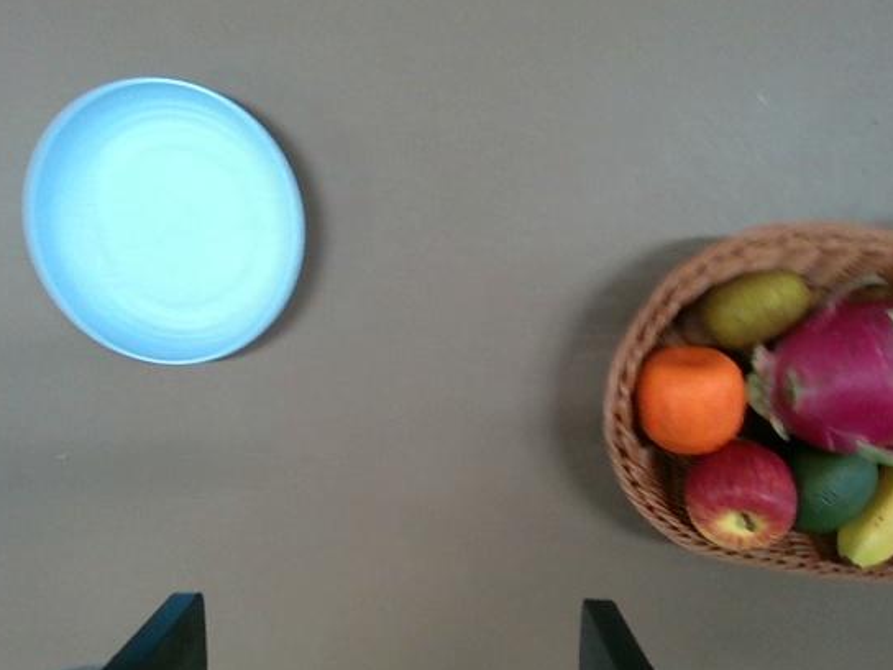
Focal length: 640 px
Query: In which direction, left or right, would the red apple travel across the frame if it were taken away from the middle?
Result: right
Query: Would a gripper nudging the blue plate at pixel (163, 220) straight to the image's vertical midline push it right or left?
Result: right
Query: A gripper heading camera-right to come level with the red apple halts here. Which error is this, overshot or stopped short?
Result: stopped short
